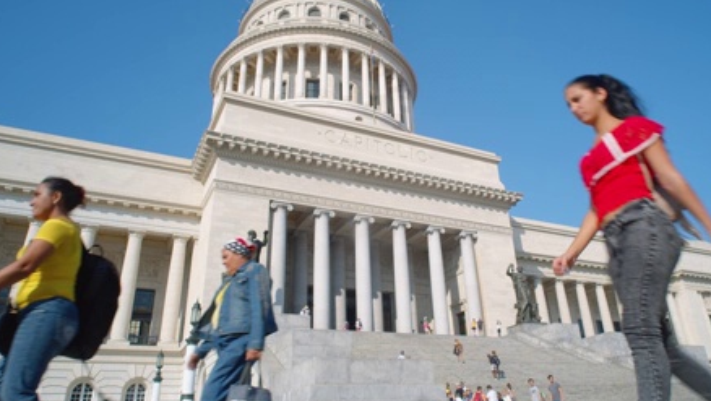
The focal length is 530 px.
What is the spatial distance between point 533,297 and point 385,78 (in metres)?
23.8

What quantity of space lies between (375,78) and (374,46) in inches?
122

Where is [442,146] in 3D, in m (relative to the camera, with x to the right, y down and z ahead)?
(5.51, -3.39, 33.17)

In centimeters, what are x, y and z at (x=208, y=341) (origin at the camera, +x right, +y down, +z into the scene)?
(-135, 131, 516)

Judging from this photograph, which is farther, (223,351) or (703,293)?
(703,293)

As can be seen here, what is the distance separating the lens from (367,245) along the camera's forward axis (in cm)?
2811

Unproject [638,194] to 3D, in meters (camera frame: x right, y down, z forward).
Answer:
(1.56, -0.04, 2.82)

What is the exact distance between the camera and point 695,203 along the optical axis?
2680 millimetres

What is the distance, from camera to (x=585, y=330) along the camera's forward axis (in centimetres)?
3781

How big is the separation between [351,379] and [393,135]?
2187cm

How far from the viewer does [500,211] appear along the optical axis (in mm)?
32828

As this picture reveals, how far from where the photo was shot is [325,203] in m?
27.9

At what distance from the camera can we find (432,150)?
32895mm

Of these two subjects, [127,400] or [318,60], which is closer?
[127,400]

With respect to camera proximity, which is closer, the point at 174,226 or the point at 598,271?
the point at 174,226

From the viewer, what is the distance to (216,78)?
50044 millimetres

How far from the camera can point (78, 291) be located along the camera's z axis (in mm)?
3813

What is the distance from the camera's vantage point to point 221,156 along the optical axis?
87.4 ft

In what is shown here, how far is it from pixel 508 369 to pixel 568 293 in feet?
79.4

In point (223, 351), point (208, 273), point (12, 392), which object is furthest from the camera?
point (208, 273)

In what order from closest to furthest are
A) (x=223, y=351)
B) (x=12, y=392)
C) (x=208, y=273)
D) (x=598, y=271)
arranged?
(x=12, y=392) → (x=223, y=351) → (x=208, y=273) → (x=598, y=271)

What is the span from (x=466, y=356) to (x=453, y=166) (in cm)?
1446

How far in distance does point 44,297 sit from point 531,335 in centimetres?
2497
